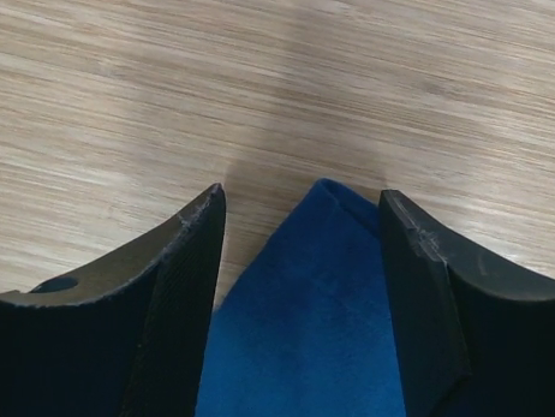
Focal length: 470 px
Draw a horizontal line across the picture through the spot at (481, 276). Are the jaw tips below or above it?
above

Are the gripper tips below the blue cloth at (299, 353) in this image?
no

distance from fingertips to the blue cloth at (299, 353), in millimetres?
roughly 55 millimetres

